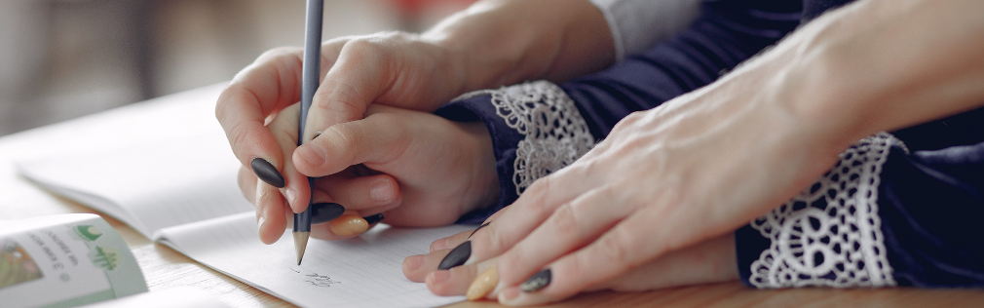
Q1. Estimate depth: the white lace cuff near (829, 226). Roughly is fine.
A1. Depth: 19 inches.

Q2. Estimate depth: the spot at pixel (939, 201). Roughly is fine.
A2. Depth: 19 inches.

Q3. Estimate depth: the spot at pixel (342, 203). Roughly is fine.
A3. Depth: 26 inches.

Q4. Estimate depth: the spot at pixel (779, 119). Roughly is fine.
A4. Depth: 19 inches.

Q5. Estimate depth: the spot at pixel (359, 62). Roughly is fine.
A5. Depth: 26 inches.

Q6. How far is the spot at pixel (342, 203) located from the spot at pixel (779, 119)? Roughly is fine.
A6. About 12 inches, straight-line.

